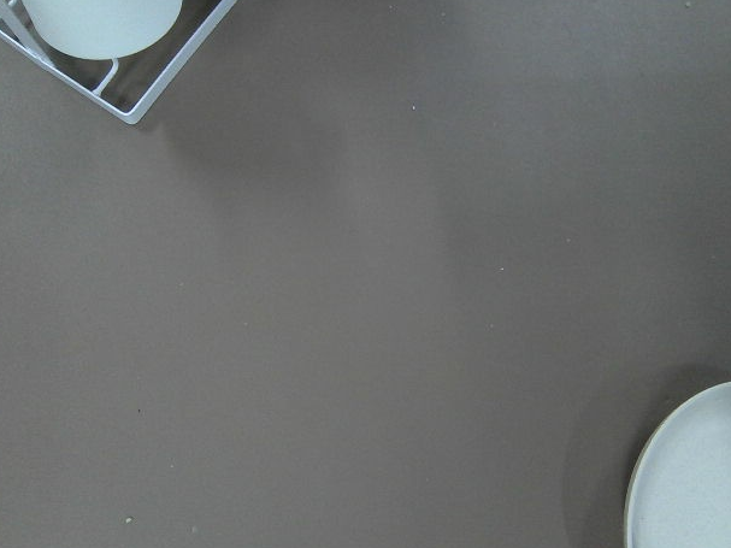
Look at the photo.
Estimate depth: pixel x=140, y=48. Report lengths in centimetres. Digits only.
28.2

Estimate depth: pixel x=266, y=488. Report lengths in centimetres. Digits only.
33.7

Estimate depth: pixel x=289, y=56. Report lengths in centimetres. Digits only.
38.5

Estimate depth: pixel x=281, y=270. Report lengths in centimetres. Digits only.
36.0

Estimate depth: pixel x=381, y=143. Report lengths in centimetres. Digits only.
38.5

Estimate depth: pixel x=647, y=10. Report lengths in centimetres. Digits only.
43.6

